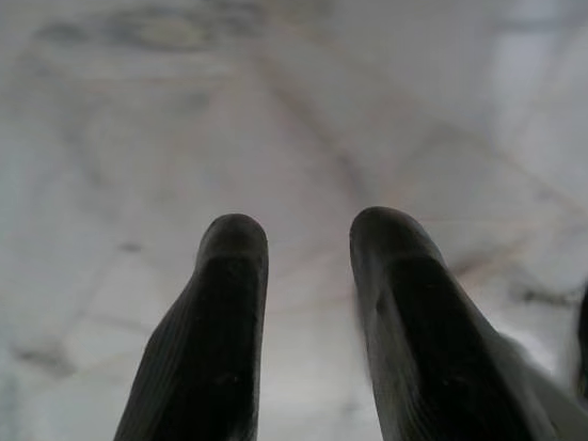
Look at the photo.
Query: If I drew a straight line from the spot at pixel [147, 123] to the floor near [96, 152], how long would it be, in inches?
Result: ~4.0 inches
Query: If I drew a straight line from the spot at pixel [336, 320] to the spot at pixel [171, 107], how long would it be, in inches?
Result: ~17.1 inches
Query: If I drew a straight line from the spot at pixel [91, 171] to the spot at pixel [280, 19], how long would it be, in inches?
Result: ~15.9 inches
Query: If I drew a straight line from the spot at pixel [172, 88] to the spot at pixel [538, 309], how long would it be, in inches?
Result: ~25.5 inches
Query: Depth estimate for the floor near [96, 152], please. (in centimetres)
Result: ~72.3 centimetres
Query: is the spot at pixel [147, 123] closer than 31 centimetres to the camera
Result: no
